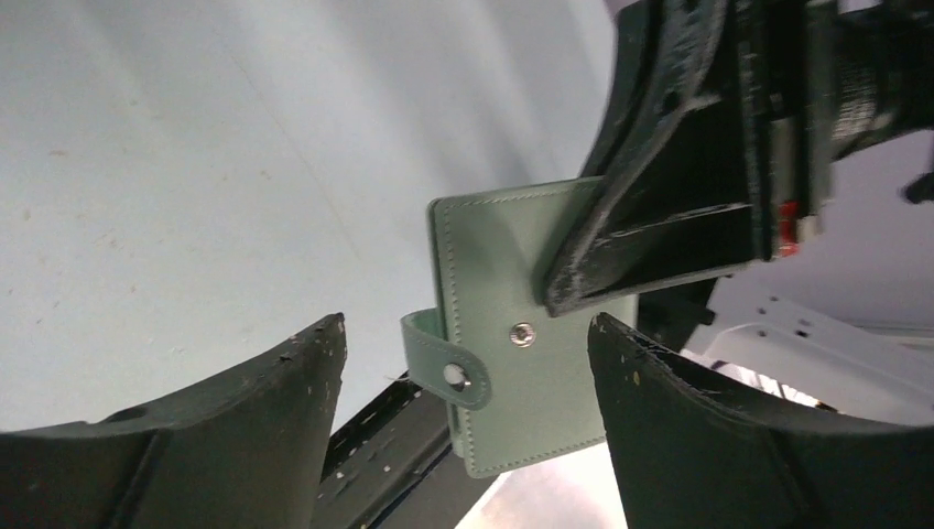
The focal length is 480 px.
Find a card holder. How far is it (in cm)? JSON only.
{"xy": [495, 355], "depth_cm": 16.7}
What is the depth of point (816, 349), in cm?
34.0
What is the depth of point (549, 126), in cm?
49.8
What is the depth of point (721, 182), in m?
0.17
